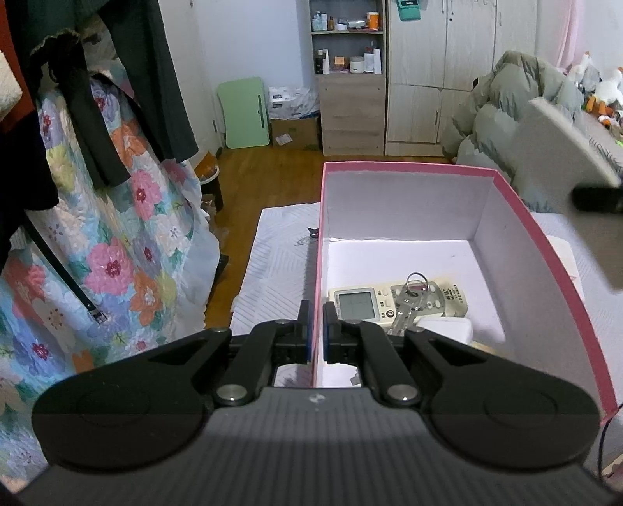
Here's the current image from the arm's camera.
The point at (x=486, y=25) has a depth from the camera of 126.6 cm.
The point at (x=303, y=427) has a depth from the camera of 4.9 cm.
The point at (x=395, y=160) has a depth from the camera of 199.7 cm.
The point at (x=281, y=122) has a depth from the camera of 204.2 cm.
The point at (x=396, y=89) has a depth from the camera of 169.3 cm.
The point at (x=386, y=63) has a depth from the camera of 159.8 cm.
